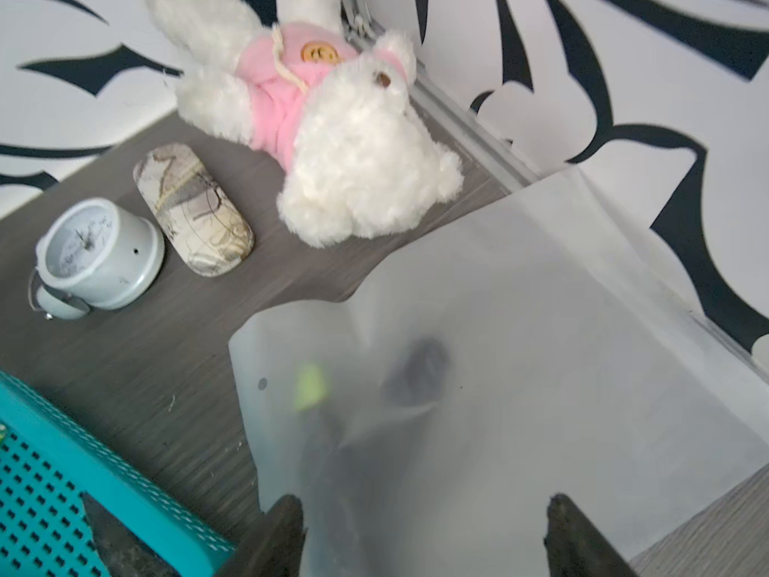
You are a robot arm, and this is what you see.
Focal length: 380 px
Operator: Sideways distance, fingertips to the teal basket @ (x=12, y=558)?
[1] 31.0 cm to the left
[2] 31.0 cm to the right
Robot: 1
Operator: Is the teal basket still farther away than 5 cm along the line the tool tip is pointing?
[1] Yes
[2] No
Robot: 1
Operator: From the wrist camera's point of view, how high or low is the teal basket relative to the gripper's aim?
[1] 19.5 cm up
[2] 19.5 cm down
Robot: 2
